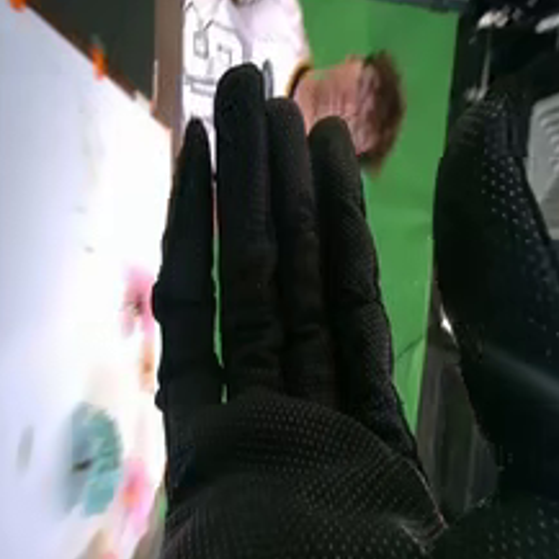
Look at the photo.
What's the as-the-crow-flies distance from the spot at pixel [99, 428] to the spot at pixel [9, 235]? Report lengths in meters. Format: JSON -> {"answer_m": 0.10}
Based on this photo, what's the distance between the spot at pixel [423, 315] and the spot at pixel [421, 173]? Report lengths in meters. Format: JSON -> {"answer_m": 0.43}
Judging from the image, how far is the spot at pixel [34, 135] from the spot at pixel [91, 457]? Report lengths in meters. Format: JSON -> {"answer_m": 0.13}
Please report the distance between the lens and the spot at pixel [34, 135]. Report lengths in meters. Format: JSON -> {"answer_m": 0.18}
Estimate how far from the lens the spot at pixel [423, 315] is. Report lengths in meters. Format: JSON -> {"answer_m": 1.59}
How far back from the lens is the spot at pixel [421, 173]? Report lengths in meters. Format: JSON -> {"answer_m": 1.54}
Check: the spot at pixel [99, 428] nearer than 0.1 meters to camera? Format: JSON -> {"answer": false}
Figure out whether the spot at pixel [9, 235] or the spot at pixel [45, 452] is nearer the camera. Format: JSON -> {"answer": "spot at pixel [9, 235]"}
